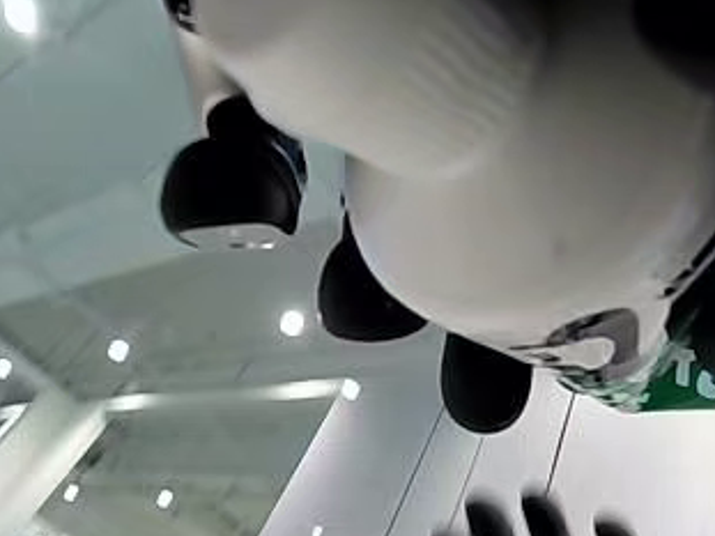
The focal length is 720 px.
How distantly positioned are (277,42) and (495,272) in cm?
3.2

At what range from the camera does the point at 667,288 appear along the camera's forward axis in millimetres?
86

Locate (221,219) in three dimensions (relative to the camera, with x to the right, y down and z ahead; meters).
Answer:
(-0.021, -0.007, 0.122)

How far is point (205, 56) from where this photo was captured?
0.115 m

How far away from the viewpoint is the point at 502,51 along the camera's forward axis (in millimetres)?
68

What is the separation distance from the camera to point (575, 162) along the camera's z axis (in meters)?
0.080

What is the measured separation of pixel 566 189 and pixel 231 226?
6.0 centimetres

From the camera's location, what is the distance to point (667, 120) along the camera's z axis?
7.2 cm

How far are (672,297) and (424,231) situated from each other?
0.117ft

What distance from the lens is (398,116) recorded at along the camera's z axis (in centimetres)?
6.8

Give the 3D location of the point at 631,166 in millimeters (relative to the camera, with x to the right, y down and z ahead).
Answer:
(30, -11, 77)

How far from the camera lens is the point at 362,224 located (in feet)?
0.291

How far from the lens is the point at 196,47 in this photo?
0.113 m

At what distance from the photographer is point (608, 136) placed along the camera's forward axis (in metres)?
0.076

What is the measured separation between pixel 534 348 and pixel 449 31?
45mm

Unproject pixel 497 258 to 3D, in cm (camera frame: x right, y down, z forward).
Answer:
(1.5, -0.1, 7.7)

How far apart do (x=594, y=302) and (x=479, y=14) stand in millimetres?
34
